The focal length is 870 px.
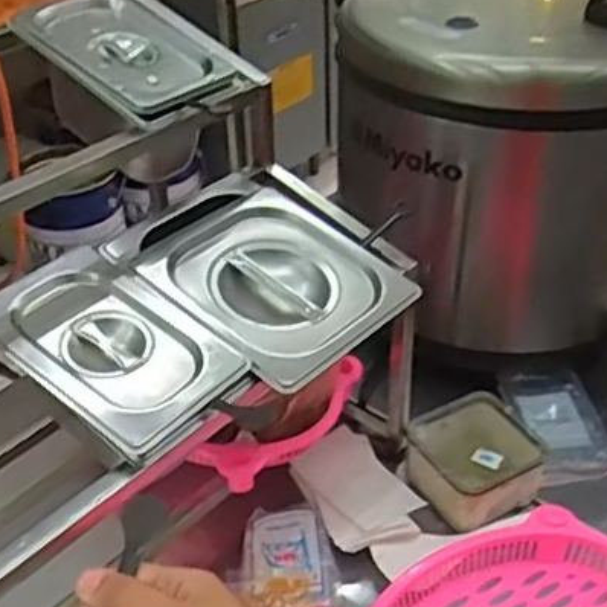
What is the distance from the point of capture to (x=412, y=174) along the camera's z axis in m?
0.869

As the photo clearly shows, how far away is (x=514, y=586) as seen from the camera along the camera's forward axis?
0.740 m

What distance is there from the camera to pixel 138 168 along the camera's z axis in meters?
0.778

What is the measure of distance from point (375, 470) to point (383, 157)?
31.6 centimetres

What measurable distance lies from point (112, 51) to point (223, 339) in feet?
0.963

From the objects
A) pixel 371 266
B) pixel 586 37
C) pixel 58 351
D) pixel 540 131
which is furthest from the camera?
pixel 586 37

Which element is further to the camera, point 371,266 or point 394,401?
point 394,401

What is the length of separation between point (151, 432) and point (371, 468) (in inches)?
12.78

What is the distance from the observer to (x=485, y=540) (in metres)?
0.760

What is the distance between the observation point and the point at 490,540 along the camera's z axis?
0.761m

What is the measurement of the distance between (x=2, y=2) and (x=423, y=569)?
69.65 inches

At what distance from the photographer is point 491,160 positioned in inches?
32.57

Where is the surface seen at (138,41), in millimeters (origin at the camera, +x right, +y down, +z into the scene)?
(-142, -224, 766)

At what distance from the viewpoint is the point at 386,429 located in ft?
2.863

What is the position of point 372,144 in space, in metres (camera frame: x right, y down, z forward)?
(0.071, -0.163, 0.898)

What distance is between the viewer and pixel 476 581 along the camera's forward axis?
2.427ft

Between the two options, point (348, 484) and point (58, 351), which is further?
point (348, 484)

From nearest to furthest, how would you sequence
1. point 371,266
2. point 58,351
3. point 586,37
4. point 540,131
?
point 58,351
point 371,266
point 540,131
point 586,37

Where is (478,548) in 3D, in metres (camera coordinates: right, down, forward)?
(0.154, 0.216, 0.757)

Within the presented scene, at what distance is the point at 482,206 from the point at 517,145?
0.090 metres

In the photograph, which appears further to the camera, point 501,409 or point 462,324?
point 462,324

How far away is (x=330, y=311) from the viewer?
0.689 metres

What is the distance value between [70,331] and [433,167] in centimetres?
39.5
